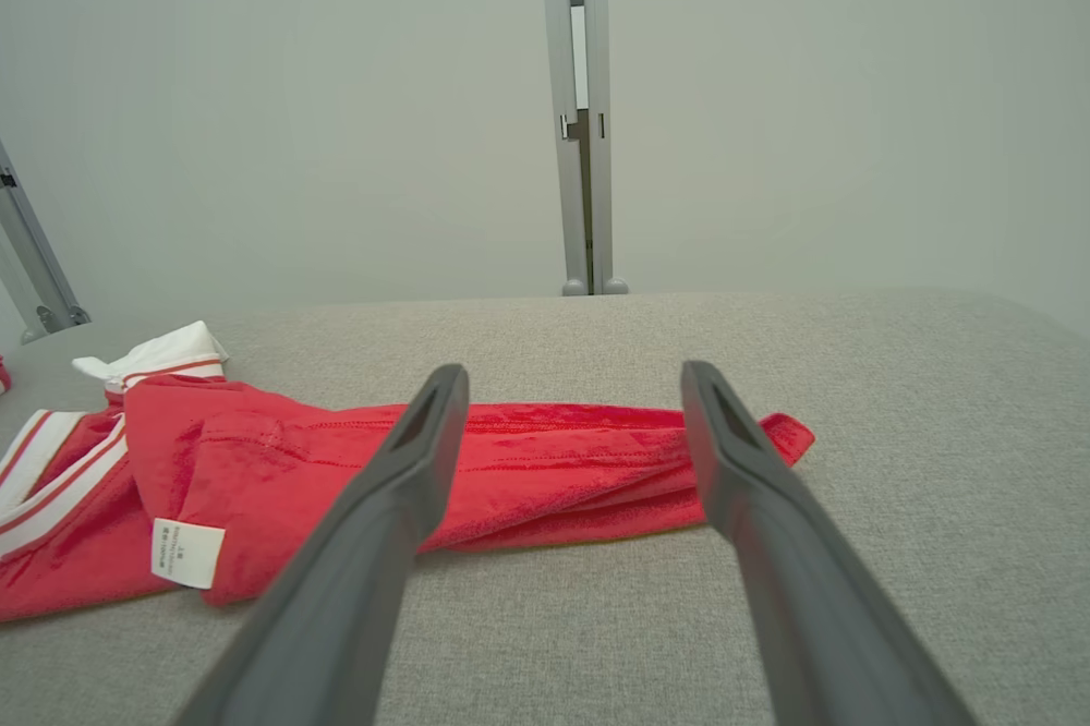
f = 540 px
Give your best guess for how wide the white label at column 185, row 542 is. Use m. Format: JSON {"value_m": 0.030}
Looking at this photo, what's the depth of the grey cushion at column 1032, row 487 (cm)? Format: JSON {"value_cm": 27.6}
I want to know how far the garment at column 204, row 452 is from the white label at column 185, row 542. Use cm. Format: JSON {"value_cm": 4.5}
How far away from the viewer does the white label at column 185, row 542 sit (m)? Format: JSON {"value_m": 0.240}
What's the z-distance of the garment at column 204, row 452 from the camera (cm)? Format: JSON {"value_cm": 26.7}
